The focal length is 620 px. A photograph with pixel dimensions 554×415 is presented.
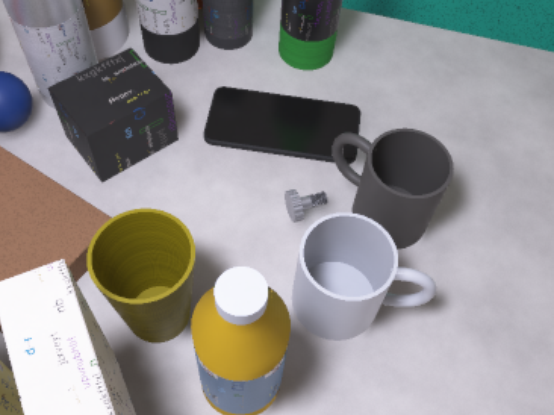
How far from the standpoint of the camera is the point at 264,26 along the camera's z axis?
693 millimetres

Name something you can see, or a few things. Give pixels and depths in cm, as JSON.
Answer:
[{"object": "box", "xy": [70, 383], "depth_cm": 30.7}, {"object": "phone", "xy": [280, 124], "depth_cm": 61.0}]

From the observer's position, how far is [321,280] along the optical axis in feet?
1.73

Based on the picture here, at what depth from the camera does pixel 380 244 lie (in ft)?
1.57

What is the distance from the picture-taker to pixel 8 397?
0.38 metres

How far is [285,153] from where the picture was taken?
596 millimetres

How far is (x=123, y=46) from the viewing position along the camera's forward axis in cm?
66.7

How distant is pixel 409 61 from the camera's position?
676 millimetres

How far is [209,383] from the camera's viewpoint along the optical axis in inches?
16.38

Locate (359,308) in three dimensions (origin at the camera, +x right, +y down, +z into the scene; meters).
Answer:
(0.060, 0.073, 0.449)
